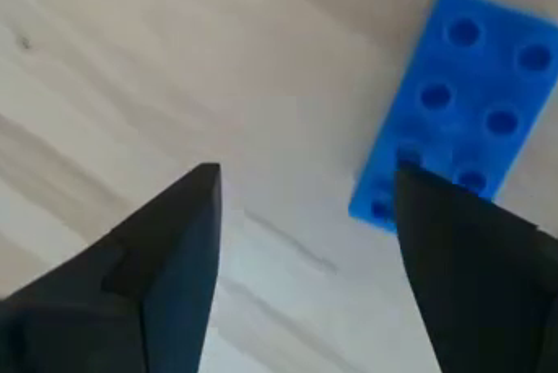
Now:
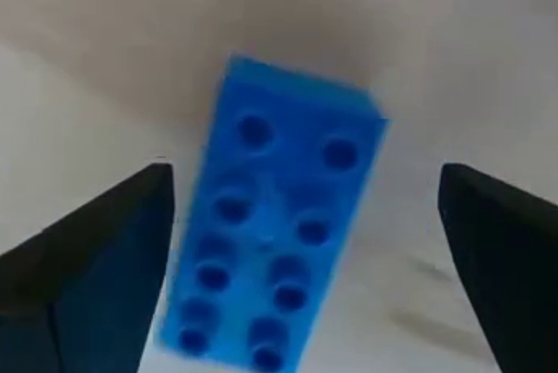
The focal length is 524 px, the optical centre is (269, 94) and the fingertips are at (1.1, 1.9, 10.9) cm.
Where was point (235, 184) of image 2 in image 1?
[439, 76]
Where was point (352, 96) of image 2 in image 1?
[541, 22]
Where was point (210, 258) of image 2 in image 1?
[410, 137]
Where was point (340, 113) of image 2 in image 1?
[538, 23]
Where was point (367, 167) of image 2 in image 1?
out of view
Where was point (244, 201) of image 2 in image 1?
[446, 89]
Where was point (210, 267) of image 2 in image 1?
[408, 146]
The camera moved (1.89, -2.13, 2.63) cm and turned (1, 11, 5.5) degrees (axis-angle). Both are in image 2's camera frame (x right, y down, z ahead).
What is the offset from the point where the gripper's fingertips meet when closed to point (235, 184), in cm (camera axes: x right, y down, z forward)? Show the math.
Same point in image 1: (439, 76)
Lens distortion: small
With the camera's turn undone = (439, 76) rotated by (-1, -11, -5.5) degrees = (331, 75)
Parallax in y = 75 - 184 = -109 px
Pixels from centre = 75 - 94 = -19 px
Depth = (focal length * move down - pixels from centre * move ahead) / parallax = (524 * (-2.13) - (-19) * 2.63) / (-109) = (-1116.12 - (-49.97)) / (-109) = -1066.15 / (-109) = 9.8 cm
Right of the camera = (x - centre x) * depth / focal length = (235 - 269) * 9.8 / 524 = -0.6 cm
Down from the camera = (y - centre y) * depth / focal length = (184 - 94) * 9.8 / 524 = 1.7 cm
From the fingertips = (right, down, depth) - fingertips = (-0.6, 1.7, 9.8) - (1.1, 1.9, 10.9) = (-1.7, -0.2, -1.1) cm
Between the fingers? yes
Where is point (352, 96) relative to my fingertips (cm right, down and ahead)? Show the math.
Same point in image 1: (541, 22)
Lens distortion: small
With the camera's turn undone = (541, 22) rotated by (-1, -11, -5.5) degrees = (416, 17)
Parallax in y = 17 - 96 = -79 px
Pixels from centre = 17 - 94 = -77 px
Depth = (focal length * move down - pixels from centre * move ahead) / parallax = (524 * (-2.13) - (-77) * 2.63) / (-79) = (-1116.12 - (-202.51)) / (-79) = -913.61 / (-79) = 11.6 cm
Right of the camera = (x - centre x) * depth / focal length = (352 - 269) * 11.6 / 524 = 1.8 cm
Down from the camera = (y - centre y) * depth / focal length = (96 - 94) * 11.6 / 524 = 0.0 cm
From the fingertips = (right, down, depth) - fingertips = (1.8, 0.0, 11.6) - (1.1, 1.9, 10.9) = (0.7, -1.9, 0.7) cm
Between the fingers? maybe
